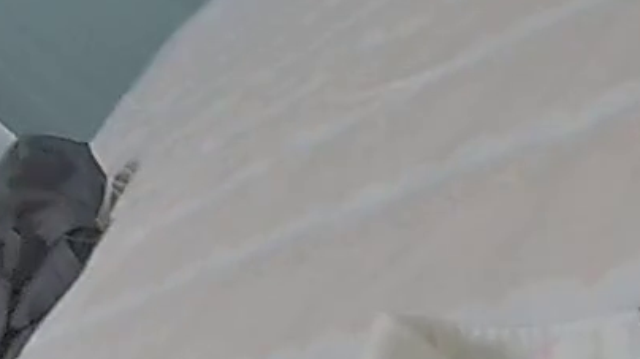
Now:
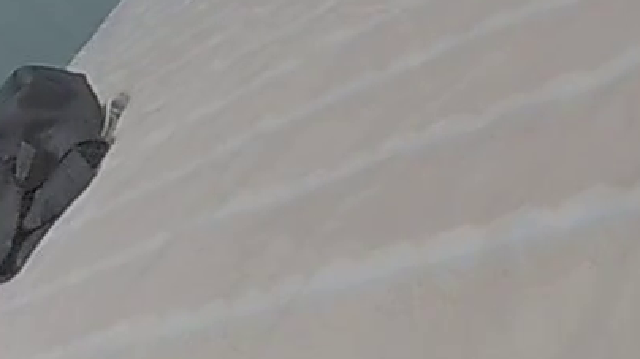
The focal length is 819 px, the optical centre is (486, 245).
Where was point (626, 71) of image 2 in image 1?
[627, 304]
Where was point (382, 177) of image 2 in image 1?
out of view
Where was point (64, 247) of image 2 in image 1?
out of view
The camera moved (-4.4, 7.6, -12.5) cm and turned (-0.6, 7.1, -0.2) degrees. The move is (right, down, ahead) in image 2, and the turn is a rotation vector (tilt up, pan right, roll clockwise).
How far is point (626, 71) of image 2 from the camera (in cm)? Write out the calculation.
In image 1: (627, 304)
Lens distortion: small
Without the rotation = (627, 304) rotated by (0.6, -7.1, 0.2) degrees = (524, 295)
Shift in y = 295 - 71 = 224 px
Pixels from centre = 295 - 245 = 50 px
Depth = (focal length × move down - pixels from centre × move ahead) / shift = (819 × 7.6 - 50 × (-12.5)) / 224 = (6224.4 - (-625)) / 224 = 6849.4 / 224 = 30.6 cm
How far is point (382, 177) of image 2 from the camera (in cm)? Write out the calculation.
In image 1: out of view, so can't triangulate
Depth by eye ≈ 35.9 cm
